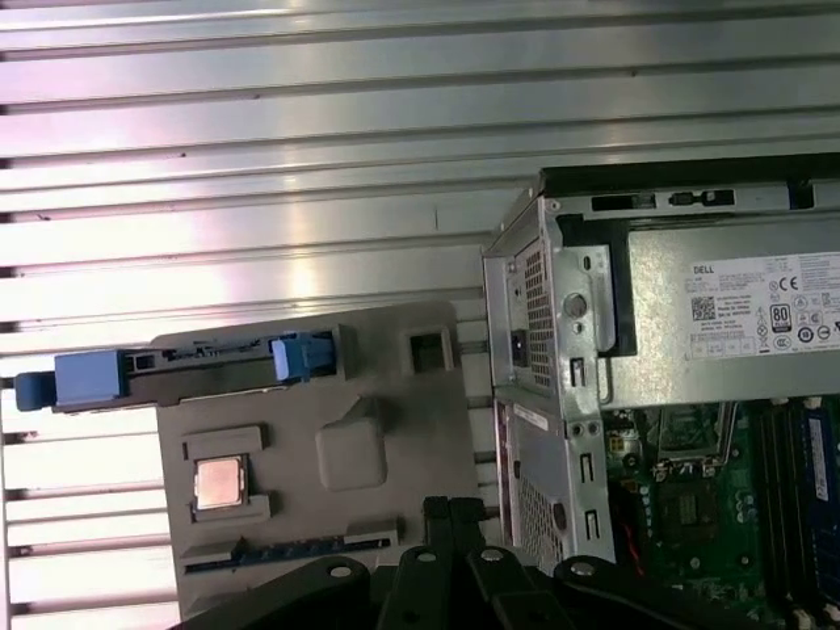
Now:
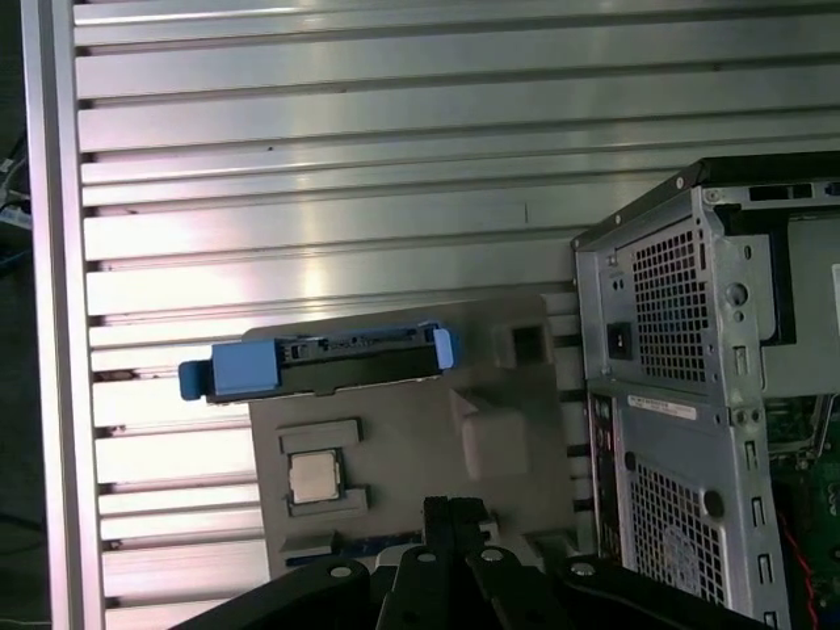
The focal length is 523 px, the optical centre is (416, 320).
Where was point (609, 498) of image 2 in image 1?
[508, 506]
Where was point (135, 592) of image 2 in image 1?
[44, 599]
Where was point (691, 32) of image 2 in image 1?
[605, 37]
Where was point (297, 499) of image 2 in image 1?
[201, 505]
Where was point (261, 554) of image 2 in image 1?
[170, 560]
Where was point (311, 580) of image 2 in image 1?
on the gripper
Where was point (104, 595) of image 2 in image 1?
[10, 601]
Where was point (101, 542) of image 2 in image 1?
[8, 549]
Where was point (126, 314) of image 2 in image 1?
[39, 320]
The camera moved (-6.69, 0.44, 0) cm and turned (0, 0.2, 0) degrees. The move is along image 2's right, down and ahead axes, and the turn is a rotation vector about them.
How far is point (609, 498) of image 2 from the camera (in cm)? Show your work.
Match in image 1: (508, 506)
Lens distortion: small
With the camera's turn undone = (508, 506) rotated by (0, -0.2, 0) degrees = (506, 506)
Parallax in x = 506 − 609 = -103 px
Pixels from centre = 506 − 416 = 90 px
Depth = (focal length × move right − pixels from centre × move ahead) / parallax = (523 × (-6.69) − 90 × 0) / (-103) = (-3498.87 − 0) / (-103) = -3498.87 / (-103) = 34.0 cm
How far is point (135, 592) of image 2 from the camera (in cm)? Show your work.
Match in image 1: (44, 599)
Lens distortion: small
With the camera's turn undone = (44, 599) rotated by (0, -0.2, 0) degrees = (41, 600)
Parallax in x = 41 − 135 = -94 px
Pixels from centre = 41 − 416 = -375 px
Depth = (focal length × move right − pixels from centre × move ahead) / parallax = (523 × (-6.69) − (-375) × 0) / (-94) = (-3498.87 − 0) / (-94) = -3498.87 / (-94) = 37.2 cm
